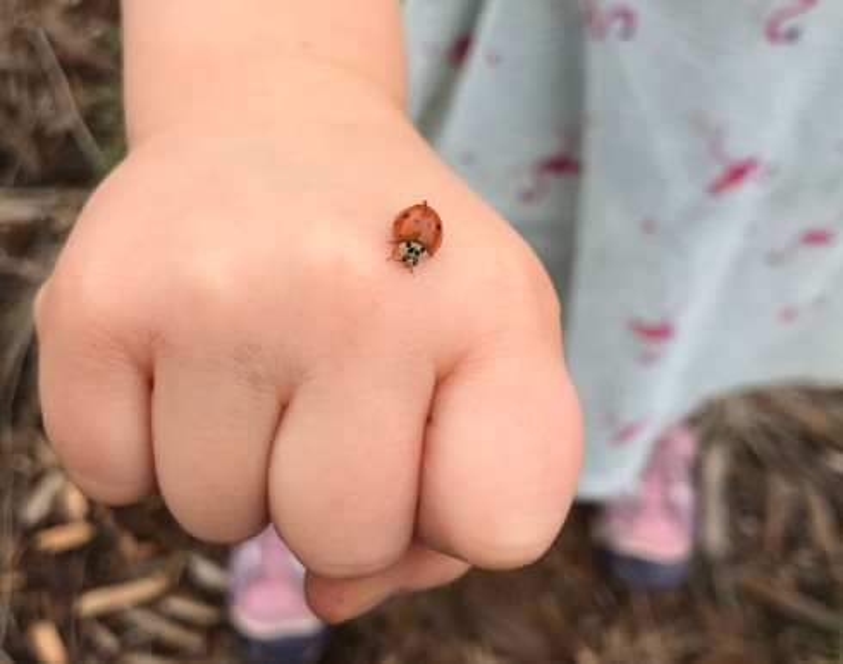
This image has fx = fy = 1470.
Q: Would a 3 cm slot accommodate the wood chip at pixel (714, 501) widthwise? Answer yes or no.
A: Yes.
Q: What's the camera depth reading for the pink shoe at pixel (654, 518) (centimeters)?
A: 81.2 cm.
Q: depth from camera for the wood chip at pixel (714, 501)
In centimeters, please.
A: 84.0 cm.
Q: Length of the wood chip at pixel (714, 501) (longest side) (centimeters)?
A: 6.6 cm.
